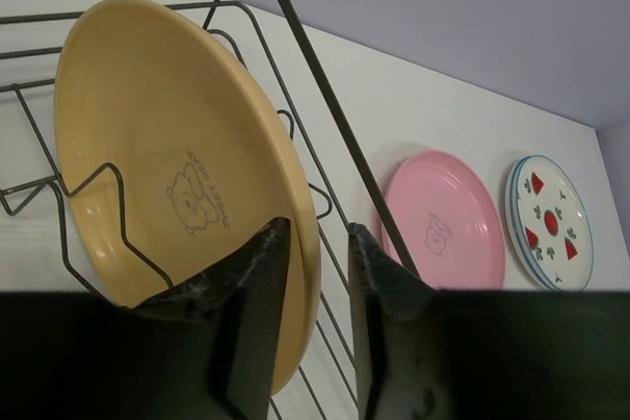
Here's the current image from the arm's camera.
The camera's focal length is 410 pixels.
sideways offset of the pink plate located at (442, 207) from fingertips (mm): right 134
depth reading for the yellow plate located at (156, 102) (mm): 201
the yellow plate located at (156, 102) lateral offset from jaws (mm): left 82
the pink plate located at (442, 207) forward distance from tips along the gripper's axis (mm): 206
sideways alignment to the rack located at (28, 190) (mm): left 187
fingertip plane to the rack located at (28, 190) (mm): 76
